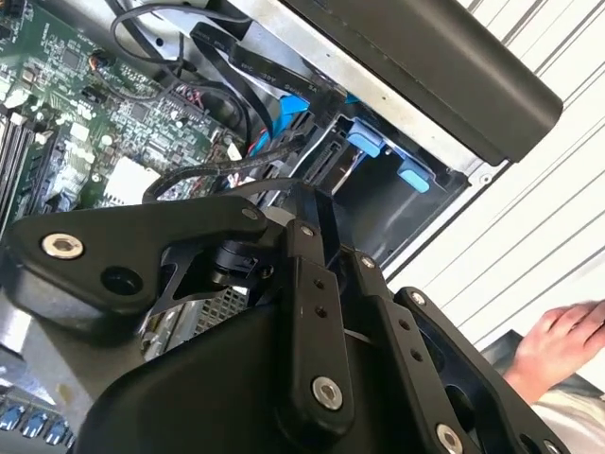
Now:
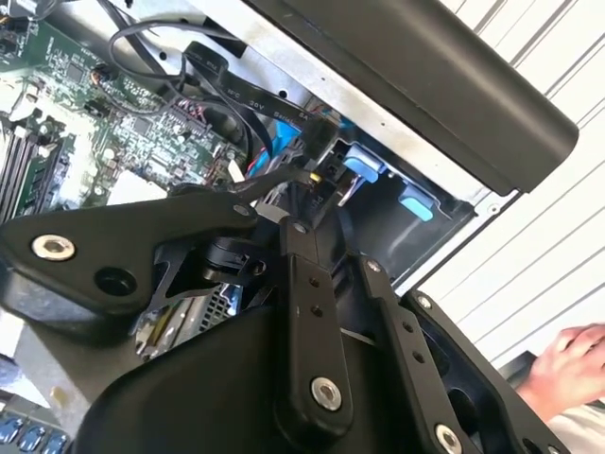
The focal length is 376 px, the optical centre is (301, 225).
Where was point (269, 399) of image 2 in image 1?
on the gripper
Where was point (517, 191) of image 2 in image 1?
[507, 161]
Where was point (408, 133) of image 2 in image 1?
[407, 107]
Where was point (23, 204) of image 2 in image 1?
[19, 192]
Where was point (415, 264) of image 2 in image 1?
[411, 236]
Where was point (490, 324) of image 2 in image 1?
[479, 304]
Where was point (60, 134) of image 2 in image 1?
[57, 121]
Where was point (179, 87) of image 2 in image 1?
[177, 72]
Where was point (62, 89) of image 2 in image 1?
[58, 75]
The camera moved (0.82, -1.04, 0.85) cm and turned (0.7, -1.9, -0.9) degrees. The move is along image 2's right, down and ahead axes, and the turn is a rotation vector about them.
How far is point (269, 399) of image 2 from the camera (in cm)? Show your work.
Match in image 1: it moves with the camera, so can't triangulate
Depth by eye ~ 6.8 cm
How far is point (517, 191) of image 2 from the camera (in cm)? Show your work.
Match in image 1: (507, 161)
Lens distortion: small
With the camera's turn undone = (507, 161) rotated by (-0.7, 1.9, 0.9) degrees = (524, 168)
Disparity in y = 168 - 191 = -23 px
Pixels from centre = 168 - 225 = -57 px
Depth = (focal length * move down - pixels from centre * move ahead) / disparity = (376 * (-1.04) - (-57) * 0.85) / (-23) = (-391.04 - (-48.45)) / (-23) = -342.59 / (-23) = 14.9 cm
